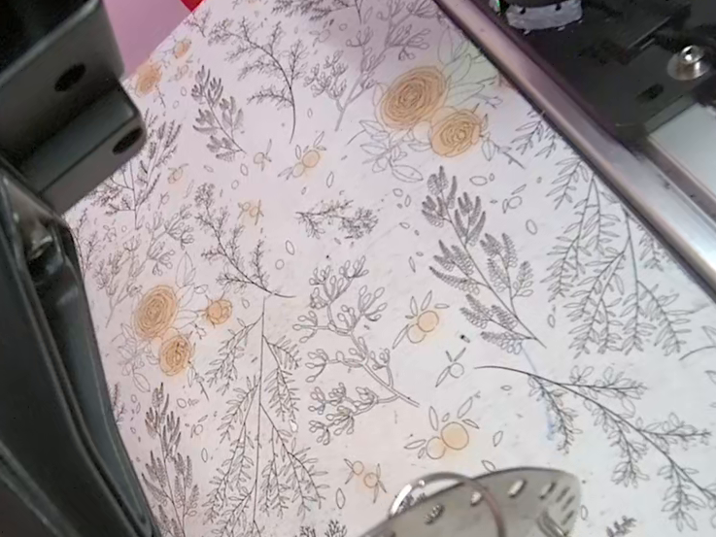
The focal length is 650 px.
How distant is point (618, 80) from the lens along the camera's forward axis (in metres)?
0.36

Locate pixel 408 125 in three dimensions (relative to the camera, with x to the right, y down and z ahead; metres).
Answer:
(0.023, -0.075, 0.417)

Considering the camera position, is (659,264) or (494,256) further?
(494,256)

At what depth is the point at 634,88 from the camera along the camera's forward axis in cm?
35.7

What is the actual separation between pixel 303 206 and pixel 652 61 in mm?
179

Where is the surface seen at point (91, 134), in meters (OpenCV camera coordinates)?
(-0.053, -0.025, 0.125)

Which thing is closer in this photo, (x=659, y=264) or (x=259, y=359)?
(x=659, y=264)

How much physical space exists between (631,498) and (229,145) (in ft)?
1.06

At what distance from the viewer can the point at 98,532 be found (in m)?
0.09

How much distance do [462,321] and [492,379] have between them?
31mm

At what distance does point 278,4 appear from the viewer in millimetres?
524

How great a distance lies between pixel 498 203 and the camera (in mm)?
369

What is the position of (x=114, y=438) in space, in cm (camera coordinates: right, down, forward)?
(-4.5, 3.0, 11.4)

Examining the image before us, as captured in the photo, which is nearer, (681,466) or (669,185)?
(681,466)

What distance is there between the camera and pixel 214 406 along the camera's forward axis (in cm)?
38.1

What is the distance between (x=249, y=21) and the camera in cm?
53.1

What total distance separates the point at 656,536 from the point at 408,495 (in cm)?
9.4

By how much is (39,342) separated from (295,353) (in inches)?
11.59

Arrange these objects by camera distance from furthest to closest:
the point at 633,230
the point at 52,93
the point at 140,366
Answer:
the point at 140,366
the point at 633,230
the point at 52,93

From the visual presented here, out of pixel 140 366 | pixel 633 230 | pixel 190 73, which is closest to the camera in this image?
pixel 633 230

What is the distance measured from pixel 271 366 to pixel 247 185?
0.13 metres

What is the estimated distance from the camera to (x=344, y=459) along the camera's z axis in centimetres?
33.4

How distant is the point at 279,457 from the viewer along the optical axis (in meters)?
0.35
